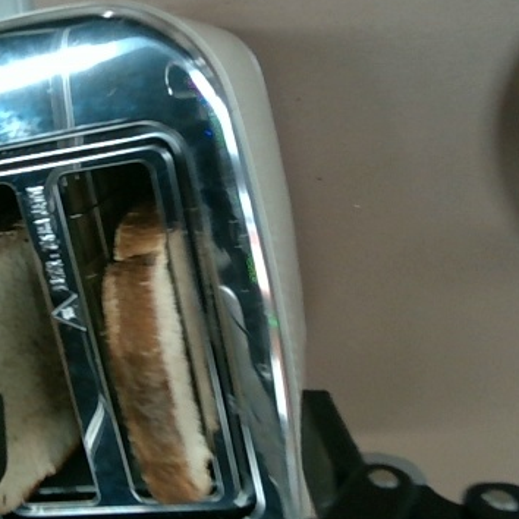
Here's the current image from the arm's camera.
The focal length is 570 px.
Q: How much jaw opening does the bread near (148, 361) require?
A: I'd say 26 mm.
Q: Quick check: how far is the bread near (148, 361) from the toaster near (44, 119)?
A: Approximately 89 mm.
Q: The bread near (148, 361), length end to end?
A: I make the bread near (148, 361) about 100 mm.
